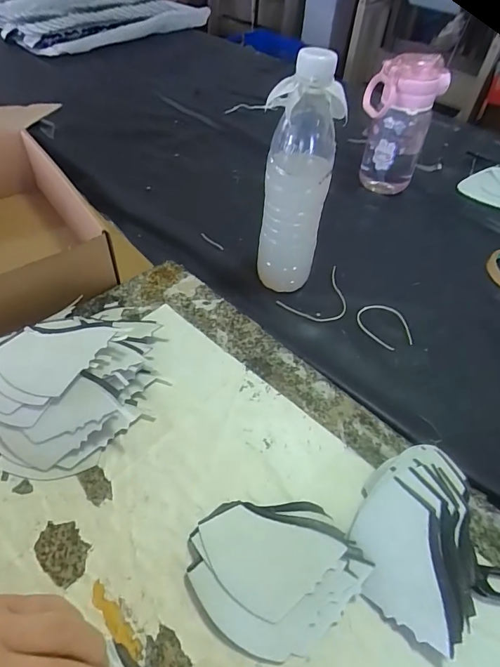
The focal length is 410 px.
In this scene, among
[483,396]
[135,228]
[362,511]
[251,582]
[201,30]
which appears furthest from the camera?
[201,30]

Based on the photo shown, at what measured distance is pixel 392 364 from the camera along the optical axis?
1.376ft

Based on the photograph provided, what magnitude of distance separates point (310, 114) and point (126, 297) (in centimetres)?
25.1

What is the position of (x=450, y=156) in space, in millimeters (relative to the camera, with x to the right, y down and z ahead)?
(369, -325, 746)

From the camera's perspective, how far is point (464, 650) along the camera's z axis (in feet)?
0.817

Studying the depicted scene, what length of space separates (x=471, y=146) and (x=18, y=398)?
0.860 meters

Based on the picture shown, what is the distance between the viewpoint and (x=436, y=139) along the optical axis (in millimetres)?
786

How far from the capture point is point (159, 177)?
0.670 meters

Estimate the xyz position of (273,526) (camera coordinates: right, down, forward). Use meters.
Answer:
(0.016, 0.130, 0.272)

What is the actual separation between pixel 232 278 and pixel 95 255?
164 mm

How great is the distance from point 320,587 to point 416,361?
254 millimetres

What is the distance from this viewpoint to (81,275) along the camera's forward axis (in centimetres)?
39.9

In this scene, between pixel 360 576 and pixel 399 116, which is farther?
pixel 399 116

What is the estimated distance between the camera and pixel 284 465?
31.7cm

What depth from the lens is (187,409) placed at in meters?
0.345

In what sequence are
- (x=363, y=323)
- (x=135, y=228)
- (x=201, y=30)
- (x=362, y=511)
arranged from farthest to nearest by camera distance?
(x=201, y=30)
(x=135, y=228)
(x=363, y=323)
(x=362, y=511)

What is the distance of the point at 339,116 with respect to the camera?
0.369m

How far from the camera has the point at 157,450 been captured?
0.318m

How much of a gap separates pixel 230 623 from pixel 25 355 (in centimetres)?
23.6

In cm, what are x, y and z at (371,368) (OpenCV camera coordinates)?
(12.4, 3.6, 41.3)

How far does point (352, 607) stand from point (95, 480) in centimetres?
19.5

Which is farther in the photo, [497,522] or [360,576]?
[497,522]

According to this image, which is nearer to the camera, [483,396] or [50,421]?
[50,421]
